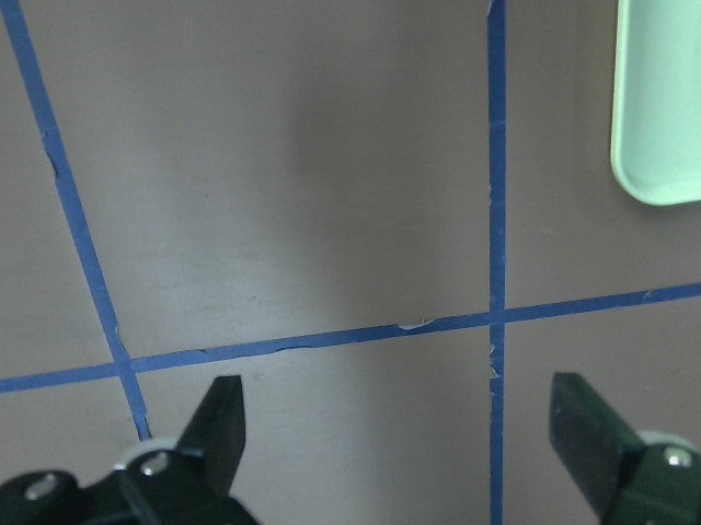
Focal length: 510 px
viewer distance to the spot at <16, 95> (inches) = 10.3
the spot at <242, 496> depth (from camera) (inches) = 14.4
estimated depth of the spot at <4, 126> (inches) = 10.5
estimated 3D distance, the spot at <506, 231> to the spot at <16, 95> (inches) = 11.0
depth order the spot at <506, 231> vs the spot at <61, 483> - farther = spot at <506, 231>
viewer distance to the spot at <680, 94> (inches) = 11.3
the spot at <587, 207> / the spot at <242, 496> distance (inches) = 12.0
